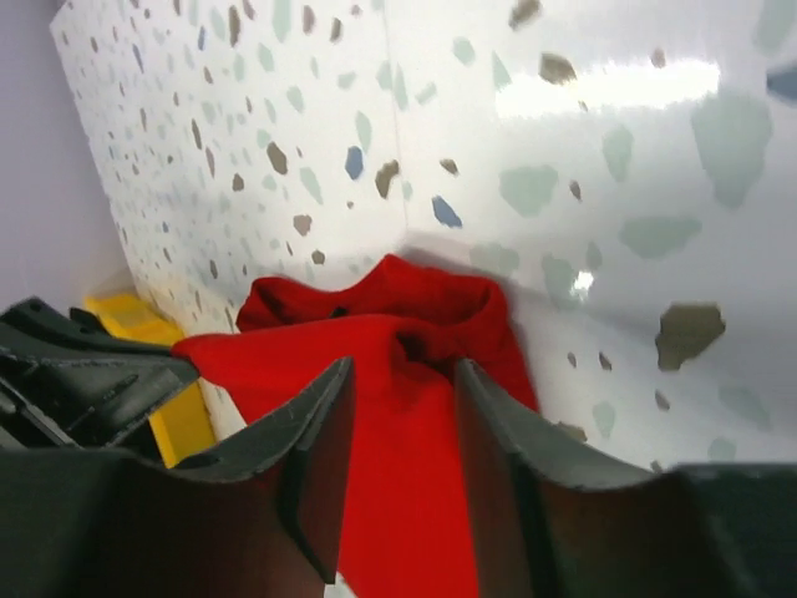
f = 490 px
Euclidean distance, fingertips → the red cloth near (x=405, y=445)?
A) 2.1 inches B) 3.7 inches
B
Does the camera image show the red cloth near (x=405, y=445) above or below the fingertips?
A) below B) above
A
